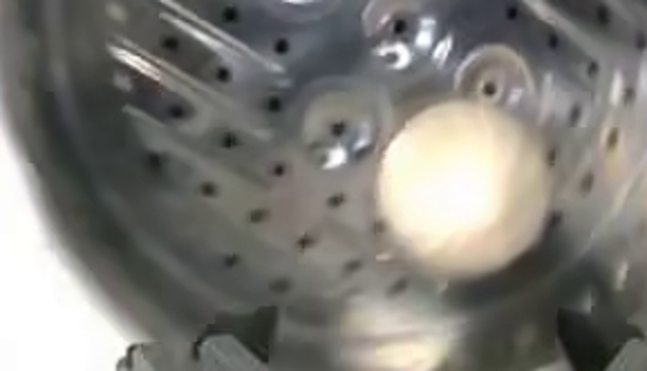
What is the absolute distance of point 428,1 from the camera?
34.4cm

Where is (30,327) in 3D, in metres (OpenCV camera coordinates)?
(-0.183, 0.088, 0.480)

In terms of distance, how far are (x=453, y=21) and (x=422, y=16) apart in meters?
0.02

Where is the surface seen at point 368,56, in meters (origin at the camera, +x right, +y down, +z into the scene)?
(0.022, -0.061, 0.346)

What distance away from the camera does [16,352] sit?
48.2 centimetres

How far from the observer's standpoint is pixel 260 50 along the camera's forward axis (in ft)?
1.10

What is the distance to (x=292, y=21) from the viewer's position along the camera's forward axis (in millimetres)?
335

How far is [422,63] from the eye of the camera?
0.35 meters

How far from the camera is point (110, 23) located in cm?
31.7

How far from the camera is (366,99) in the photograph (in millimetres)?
349

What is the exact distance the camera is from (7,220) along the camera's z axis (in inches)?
18.18

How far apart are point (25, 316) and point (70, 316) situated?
26 millimetres
